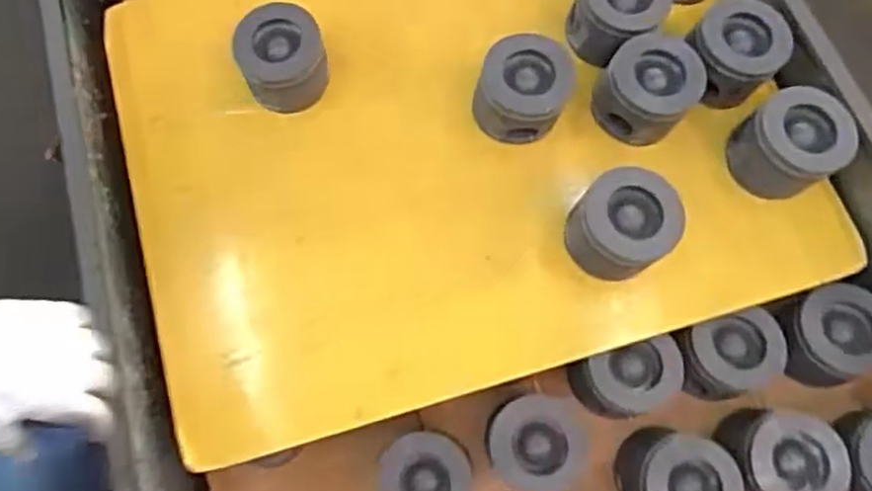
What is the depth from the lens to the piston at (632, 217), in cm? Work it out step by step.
Edges: (565, 223), (686, 223)
Physical span parallel to the image plane ≈ 10.7 cm
Span in pixels = 686 - 565 = 121 px
Focal length ≈ 730 px
Distance = focal length * physical span / span in pixels = 730 * 10.7 / 121 = 64.6 cm
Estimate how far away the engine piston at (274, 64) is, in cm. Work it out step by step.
Edges: (279, 2), (280, 114)
Physical span parallel to the image plane ≈ 11.1 cm
Span in pixels = sqrt((280 - 279)^2 + (114 - 2)^2) = 112 px
Distance = focal length * physical span / span in pixels = 730 * 11.1 / 112 = 72.3 cm
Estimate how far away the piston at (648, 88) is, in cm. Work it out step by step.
Edges: (690, 44), (604, 130)
Physical span parallel to the image plane ≈ 11.7 cm
Span in pixels = sqrt((690 - 604)^2 + (130 - 44)^2) = 122 px
Distance = focal length * physical span / span in pixels = 730 * 11.7 / 122 = 70.0 cm
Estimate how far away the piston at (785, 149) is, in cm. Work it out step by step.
Edges: (726, 145), (860, 145)
Physical span parallel to the image plane ≈ 12.5 cm
Span in pixels = 860 - 726 = 134 px
Distance = focal length * physical span / span in pixels = 730 * 12.5 / 134 = 68.1 cm
